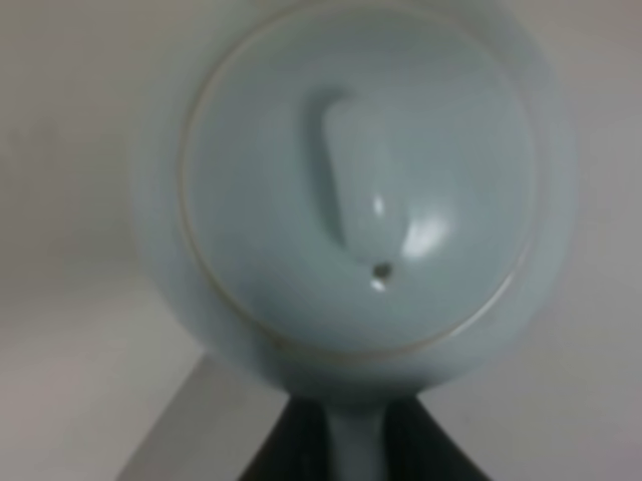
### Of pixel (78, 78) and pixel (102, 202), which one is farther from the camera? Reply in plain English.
Farther: pixel (102, 202)

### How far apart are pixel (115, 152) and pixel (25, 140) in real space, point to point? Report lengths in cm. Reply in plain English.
About 2.9 centimetres apart.

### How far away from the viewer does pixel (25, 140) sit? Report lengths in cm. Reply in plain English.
About 17.0 centimetres.

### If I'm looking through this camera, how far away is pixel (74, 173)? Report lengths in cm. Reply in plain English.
Estimated at 18.9 centimetres.

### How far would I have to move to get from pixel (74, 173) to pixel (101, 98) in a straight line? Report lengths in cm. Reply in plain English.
The distance is about 2.6 centimetres.

